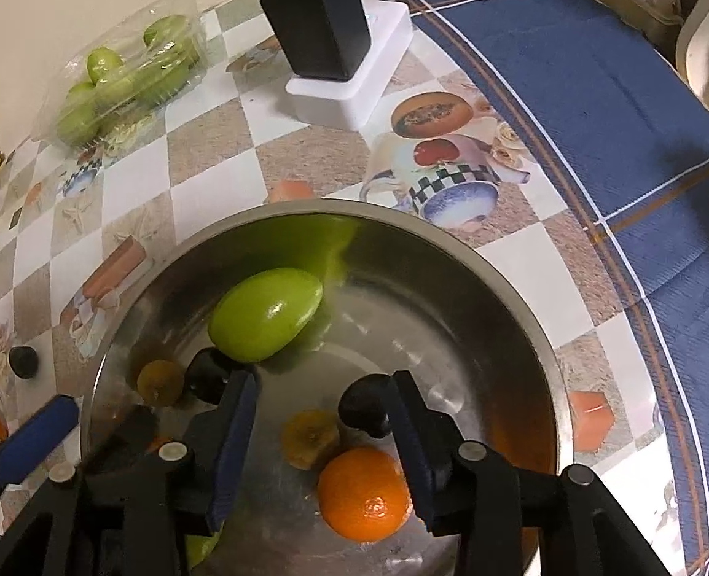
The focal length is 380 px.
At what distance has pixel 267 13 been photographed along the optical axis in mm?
153

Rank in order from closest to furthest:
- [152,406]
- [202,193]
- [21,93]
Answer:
[152,406]
[202,193]
[21,93]

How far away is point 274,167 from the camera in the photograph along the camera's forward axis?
0.721 feet

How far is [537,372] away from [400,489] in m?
0.067

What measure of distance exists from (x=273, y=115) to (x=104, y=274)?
0.531 feet

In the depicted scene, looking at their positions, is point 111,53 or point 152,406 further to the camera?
point 111,53

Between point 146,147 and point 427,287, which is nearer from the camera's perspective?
point 427,287

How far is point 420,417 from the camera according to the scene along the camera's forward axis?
90 millimetres

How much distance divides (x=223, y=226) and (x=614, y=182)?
218 millimetres

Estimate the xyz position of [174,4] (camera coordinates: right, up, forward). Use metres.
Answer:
(-0.170, 0.283, 0.263)

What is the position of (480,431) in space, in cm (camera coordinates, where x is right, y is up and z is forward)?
(5.7, -6.3, 15.2)

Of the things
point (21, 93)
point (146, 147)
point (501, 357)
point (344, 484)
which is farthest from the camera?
point (21, 93)

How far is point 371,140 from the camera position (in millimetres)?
213

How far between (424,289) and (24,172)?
45.7 cm

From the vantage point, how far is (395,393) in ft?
0.335

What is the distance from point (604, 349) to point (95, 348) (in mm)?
296

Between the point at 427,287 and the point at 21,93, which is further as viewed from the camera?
the point at 21,93

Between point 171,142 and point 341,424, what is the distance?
23.3cm

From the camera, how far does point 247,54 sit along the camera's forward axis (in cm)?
26.4

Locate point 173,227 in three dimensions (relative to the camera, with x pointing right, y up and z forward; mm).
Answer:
(-115, 39, 220)

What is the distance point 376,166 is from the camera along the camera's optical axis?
206 millimetres

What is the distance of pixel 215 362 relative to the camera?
0.542 feet

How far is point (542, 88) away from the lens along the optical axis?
0.672 feet
